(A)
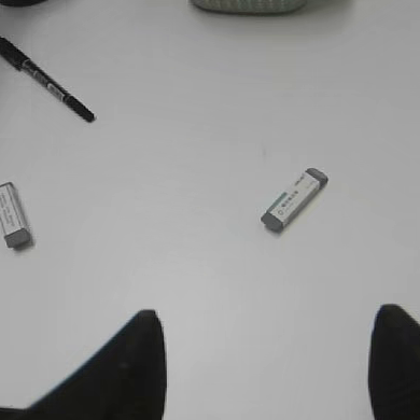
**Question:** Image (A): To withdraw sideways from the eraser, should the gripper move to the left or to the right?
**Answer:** right

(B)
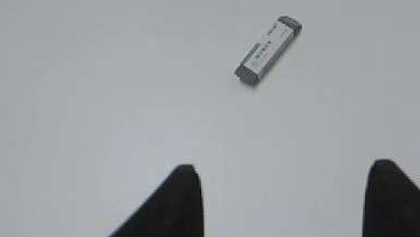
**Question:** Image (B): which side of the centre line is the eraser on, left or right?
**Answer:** right

